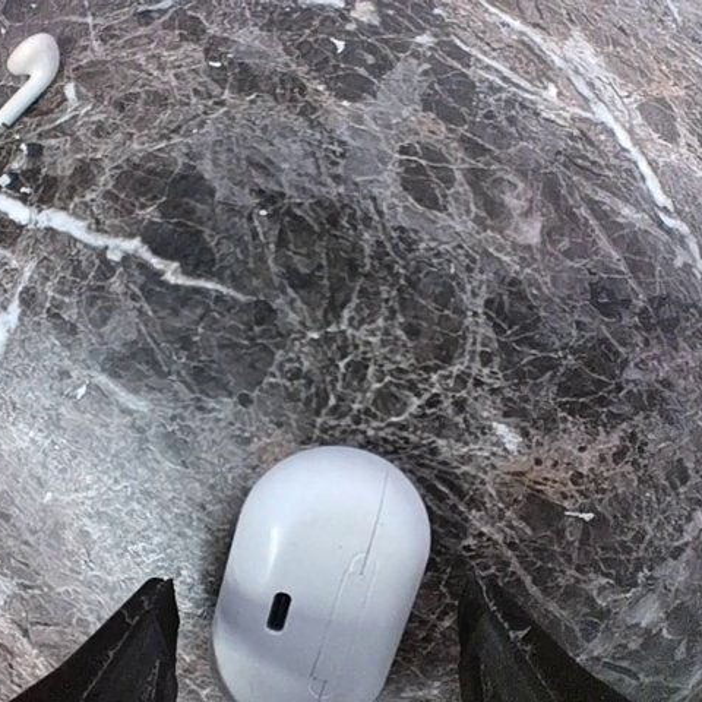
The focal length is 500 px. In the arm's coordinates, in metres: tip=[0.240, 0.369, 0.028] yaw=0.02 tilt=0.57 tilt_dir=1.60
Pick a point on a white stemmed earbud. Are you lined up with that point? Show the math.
White stemmed earbud: pixel (35, 57)
Spot straight below the gripper: (318, 606)
Gap right in the image ≈ -0.084 m
Gap up in the image ≈ 0.144 m
Image right, in the arm's axes = (cos(yaw), sin(yaw)) = (cos(0.02), sin(0.02)) = (1.000, 0.020)
Image up, in the arm's axes = (-sin(yaw), cos(yaw)) = (-0.020, 1.000)
Move = gap right × image right + gap up × image up = -0.084 × (1.000, 0.020) + 0.144 × (-0.020, 1.000) = (-0.087, 0.142) m
New position = tip + move = (0.240, 0.369) + (-0.087, 0.142) = (0.153, 0.511) m
Length of the move = √((-0.087)² + 0.142²) = 0.167 m
Lined up (within 0.02 m)? 0.167 ≥ 0.02, so no
